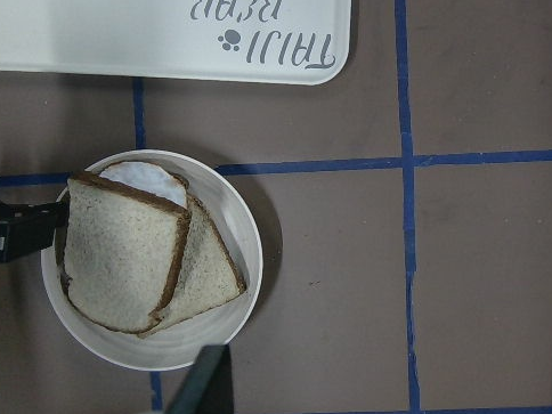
<question>how wide would u say the bread at pixel (126, 233) is
[A] 0.207 m
[B] 0.104 m</question>
<answer>B</answer>
<question>What's the length of the vector from the bread at pixel (126, 233) to the plate at pixel (171, 349)?
[A] 0.120 m
[B] 0.074 m</question>
<answer>A</answer>
